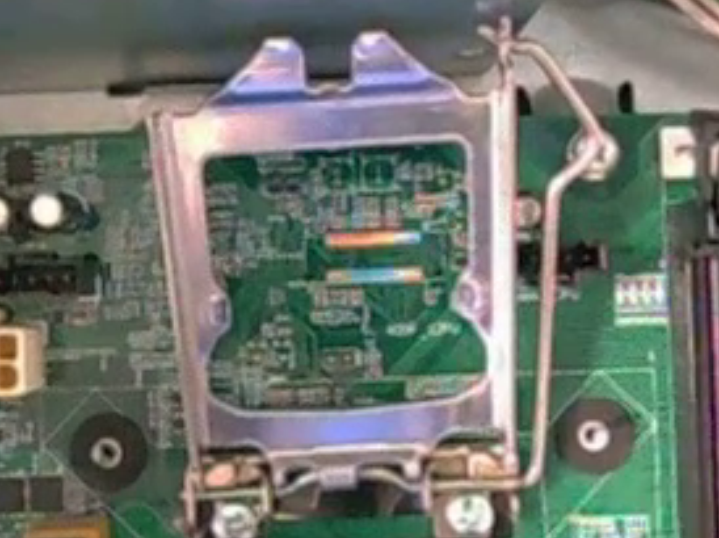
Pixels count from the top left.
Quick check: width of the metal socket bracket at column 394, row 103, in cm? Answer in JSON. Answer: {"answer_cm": 4.8}
